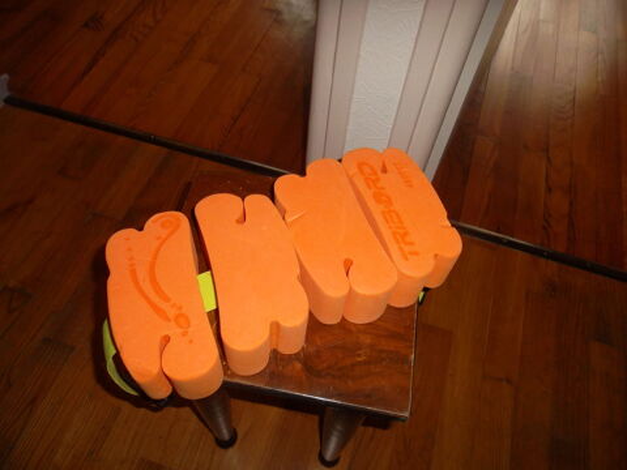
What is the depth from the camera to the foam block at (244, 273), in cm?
56.5
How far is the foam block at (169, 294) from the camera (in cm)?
46.7
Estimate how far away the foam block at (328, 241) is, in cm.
59.9
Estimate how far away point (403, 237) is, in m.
0.589
